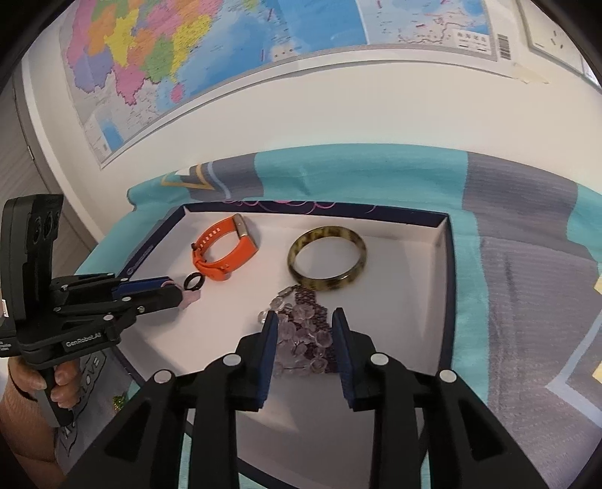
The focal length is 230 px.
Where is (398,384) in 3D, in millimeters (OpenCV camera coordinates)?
(31, 40, 63)

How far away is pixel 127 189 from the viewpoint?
0.50 metres

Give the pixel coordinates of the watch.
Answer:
(223, 251)

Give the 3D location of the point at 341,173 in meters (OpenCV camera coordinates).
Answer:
(0.043, -0.097, 0.244)

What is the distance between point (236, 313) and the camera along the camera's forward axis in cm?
16.6

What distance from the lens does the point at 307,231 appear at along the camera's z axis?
193 millimetres

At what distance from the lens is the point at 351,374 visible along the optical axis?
7.3 cm

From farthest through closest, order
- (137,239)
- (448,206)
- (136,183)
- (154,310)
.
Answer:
(136,183)
(137,239)
(448,206)
(154,310)

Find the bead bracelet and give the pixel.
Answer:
[304, 334]

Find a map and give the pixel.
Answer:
(188, 56)

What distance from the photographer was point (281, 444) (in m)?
0.10

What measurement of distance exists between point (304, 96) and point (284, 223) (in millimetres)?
149

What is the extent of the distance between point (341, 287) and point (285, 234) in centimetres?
8.1

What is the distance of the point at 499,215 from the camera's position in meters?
0.19

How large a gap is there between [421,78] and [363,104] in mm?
71

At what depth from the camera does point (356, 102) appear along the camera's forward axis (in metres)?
0.20

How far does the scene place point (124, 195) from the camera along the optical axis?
0.53 m

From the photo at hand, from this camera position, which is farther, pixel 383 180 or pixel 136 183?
pixel 136 183

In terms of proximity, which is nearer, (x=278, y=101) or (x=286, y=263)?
(x=286, y=263)

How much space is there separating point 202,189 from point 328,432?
377 mm
